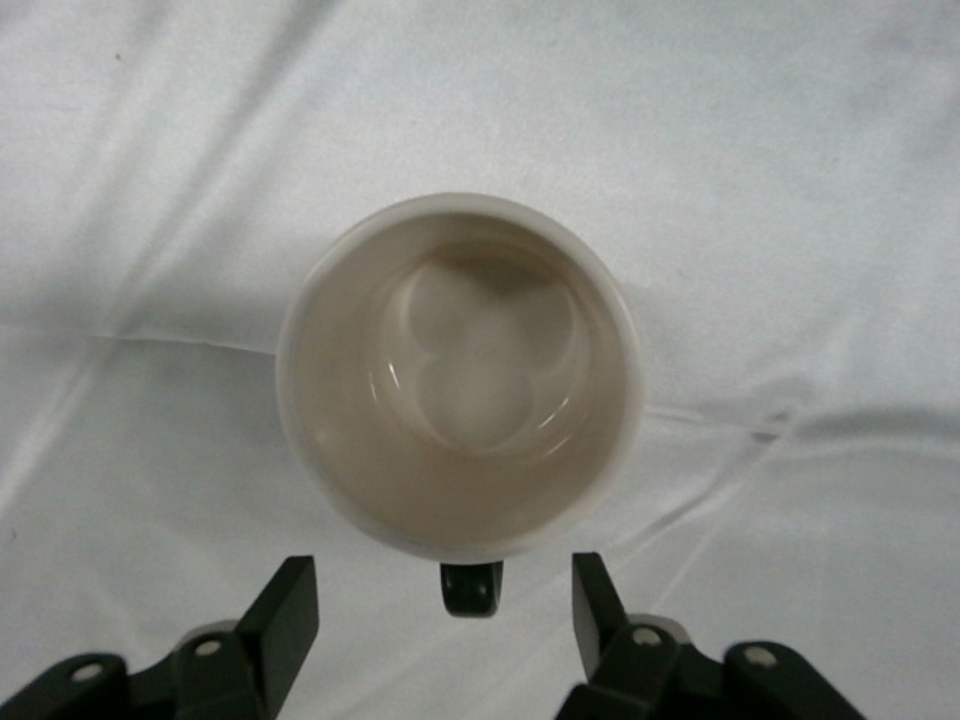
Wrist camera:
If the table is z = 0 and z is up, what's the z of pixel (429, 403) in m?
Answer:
Its height is 0.023 metres.
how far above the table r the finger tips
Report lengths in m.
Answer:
The tips are 0.080 metres up.
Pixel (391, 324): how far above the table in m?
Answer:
Its height is 0.027 metres.
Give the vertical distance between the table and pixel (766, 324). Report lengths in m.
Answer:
Its height is 0.000 metres.
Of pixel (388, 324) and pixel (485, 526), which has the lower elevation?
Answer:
It's pixel (388, 324).
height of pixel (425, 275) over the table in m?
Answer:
It's 0.024 metres up.
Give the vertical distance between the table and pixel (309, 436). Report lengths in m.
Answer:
Its height is 0.085 metres.
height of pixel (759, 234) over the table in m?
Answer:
Its height is 0.000 metres.
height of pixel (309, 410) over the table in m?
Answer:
Its height is 0.082 metres.
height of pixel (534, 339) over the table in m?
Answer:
It's 0.022 metres up.
